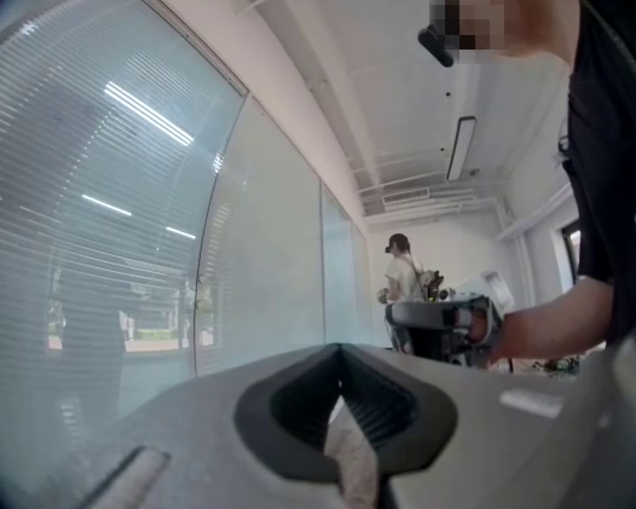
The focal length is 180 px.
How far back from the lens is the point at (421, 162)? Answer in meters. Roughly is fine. 2.82 m.
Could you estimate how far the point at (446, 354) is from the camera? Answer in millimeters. 173 mm.
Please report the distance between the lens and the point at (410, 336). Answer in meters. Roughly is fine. 0.20 m.
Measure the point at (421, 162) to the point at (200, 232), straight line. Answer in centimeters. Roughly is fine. 357 cm.
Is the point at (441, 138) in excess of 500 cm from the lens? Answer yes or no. No.
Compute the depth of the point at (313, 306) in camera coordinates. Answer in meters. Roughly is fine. 1.36 m.
